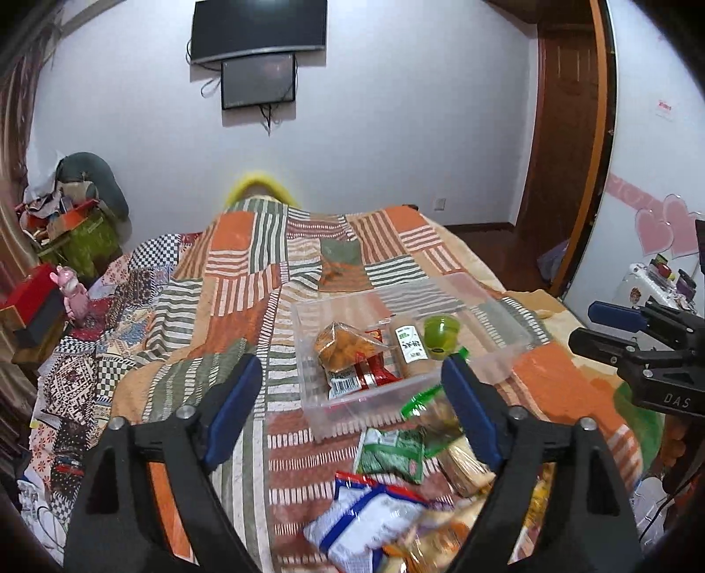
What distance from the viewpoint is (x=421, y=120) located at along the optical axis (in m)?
1.445

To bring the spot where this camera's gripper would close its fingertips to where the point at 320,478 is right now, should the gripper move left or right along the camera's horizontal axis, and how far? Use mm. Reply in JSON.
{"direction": "left", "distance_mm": 31}

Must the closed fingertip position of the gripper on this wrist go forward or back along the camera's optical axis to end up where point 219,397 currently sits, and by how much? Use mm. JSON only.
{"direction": "back", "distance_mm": 53}

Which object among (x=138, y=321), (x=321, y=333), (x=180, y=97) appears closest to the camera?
(x=321, y=333)

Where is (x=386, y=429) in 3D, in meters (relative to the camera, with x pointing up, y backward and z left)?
(-0.151, -0.255, -0.035)

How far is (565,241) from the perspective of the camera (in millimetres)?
1380

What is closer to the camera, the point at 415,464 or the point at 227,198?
the point at 415,464

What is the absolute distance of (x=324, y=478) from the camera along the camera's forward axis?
0.214 metres

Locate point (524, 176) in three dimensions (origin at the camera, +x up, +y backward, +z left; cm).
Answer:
(92.8, -182.4, -145.2)

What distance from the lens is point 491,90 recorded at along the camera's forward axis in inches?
54.64

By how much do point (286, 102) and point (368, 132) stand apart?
1.675 feet

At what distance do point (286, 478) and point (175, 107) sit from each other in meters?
1.640

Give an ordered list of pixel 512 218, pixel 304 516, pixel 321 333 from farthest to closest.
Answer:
pixel 512 218 > pixel 321 333 > pixel 304 516

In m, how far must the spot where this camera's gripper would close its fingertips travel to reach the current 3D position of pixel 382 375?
0.161

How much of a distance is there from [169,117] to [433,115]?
158.5cm

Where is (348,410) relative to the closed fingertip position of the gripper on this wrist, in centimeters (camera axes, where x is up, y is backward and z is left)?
(-7.7, -9.5, 0.4)

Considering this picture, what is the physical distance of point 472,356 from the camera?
327mm

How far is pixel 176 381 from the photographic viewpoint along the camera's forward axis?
1.019 ft

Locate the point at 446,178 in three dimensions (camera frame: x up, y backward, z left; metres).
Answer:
(0.759, -1.739, -0.660)

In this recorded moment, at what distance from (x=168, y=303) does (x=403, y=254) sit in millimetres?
565

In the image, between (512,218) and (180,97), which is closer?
(180,97)

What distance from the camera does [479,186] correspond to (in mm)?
1848

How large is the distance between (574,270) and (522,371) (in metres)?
1.234

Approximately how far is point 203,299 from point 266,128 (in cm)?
114.2

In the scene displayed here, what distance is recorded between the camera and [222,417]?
0.231ft

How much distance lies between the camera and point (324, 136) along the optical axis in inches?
53.73

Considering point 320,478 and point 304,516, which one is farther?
point 320,478
